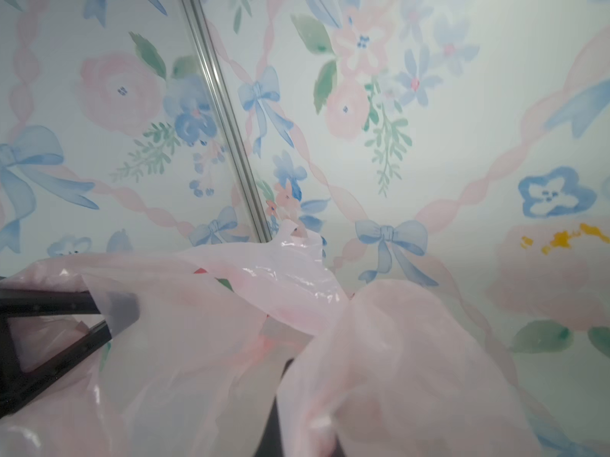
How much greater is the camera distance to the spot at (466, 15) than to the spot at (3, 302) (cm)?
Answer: 17.5
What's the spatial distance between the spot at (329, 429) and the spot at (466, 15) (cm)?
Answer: 41.2
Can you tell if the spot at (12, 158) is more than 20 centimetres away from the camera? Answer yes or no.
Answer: yes
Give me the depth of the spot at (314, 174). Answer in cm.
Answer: 56.9
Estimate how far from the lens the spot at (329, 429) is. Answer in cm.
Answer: 6.2
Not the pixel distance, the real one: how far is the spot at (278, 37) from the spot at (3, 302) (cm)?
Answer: 53.0
